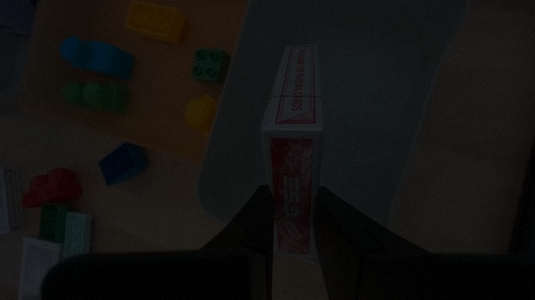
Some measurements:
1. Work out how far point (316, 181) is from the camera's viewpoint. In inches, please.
3.5 inches.
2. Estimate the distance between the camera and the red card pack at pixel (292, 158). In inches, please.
3.3 inches.
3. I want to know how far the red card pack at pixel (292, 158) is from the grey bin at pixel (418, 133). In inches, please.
7.4 inches.
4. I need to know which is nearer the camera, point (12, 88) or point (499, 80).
Point (499, 80).
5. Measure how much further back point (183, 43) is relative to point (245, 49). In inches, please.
4.0 inches.
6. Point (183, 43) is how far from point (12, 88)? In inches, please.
11.5 inches.
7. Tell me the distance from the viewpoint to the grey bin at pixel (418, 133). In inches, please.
8.9 inches.
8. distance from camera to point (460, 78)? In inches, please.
8.6 inches.
